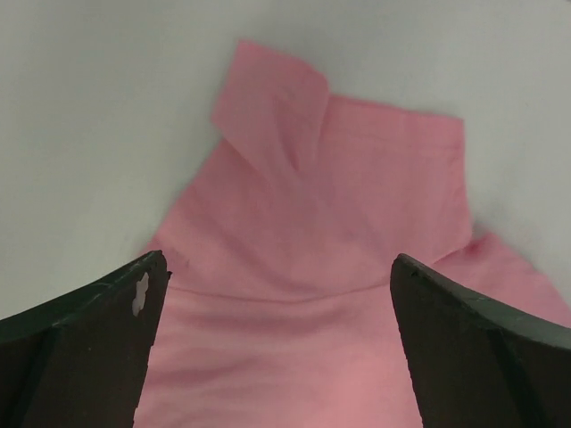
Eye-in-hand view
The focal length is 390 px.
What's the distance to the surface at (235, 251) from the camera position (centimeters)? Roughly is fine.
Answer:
24
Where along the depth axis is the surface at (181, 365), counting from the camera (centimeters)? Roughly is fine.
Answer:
24
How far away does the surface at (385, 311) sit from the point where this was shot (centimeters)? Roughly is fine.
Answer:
24
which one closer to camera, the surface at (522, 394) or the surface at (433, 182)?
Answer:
surface at (522, 394)
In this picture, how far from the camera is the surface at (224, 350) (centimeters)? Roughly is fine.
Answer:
24
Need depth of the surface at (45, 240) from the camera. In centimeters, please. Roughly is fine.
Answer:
24
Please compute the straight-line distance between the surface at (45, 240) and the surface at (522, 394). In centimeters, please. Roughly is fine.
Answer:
26
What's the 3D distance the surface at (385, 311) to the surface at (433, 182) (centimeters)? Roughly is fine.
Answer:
9
